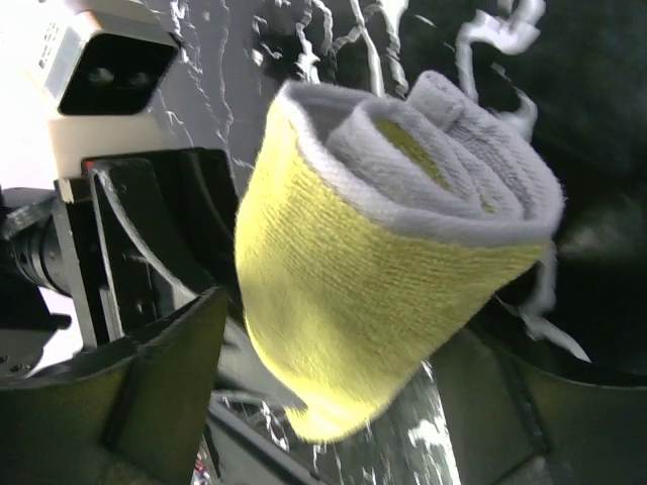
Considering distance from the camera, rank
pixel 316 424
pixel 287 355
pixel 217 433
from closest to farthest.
pixel 287 355
pixel 316 424
pixel 217 433

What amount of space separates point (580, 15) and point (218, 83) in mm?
176

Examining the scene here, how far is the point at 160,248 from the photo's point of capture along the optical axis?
0.155m

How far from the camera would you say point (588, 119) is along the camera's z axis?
0.097 meters

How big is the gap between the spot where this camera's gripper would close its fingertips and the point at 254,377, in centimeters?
4.7

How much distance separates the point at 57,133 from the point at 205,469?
476 mm

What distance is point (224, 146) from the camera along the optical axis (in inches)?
9.08

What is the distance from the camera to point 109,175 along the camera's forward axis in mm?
145

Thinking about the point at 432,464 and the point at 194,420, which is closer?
the point at 194,420

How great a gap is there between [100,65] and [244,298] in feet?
0.326

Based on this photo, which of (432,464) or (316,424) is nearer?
(316,424)

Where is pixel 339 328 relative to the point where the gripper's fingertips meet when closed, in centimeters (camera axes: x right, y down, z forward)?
(0.5, 0.3, -4.3)

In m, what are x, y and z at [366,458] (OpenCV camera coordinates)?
(0.022, 0.118, 0.219)

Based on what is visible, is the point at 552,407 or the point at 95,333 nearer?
the point at 552,407

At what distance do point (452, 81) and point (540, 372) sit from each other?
0.287ft

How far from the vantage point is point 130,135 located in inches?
6.81

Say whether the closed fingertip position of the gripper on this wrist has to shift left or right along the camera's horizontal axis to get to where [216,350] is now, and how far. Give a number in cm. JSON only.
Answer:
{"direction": "left", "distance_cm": 3.6}

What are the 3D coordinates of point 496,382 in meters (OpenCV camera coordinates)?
(0.036, 0.029, 0.083)

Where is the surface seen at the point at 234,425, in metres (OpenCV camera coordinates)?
(-0.091, 0.175, 0.385)

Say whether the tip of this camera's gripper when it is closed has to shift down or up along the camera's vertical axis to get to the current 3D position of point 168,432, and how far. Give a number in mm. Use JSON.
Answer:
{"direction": "down", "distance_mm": 25}

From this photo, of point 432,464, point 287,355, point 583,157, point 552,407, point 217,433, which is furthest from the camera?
point 217,433

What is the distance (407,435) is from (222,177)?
15.3 cm

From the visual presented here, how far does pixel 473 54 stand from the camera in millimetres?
113

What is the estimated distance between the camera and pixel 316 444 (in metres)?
0.259

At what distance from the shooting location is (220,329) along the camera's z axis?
0.139m

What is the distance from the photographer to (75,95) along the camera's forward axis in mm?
145

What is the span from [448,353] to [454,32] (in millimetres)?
94
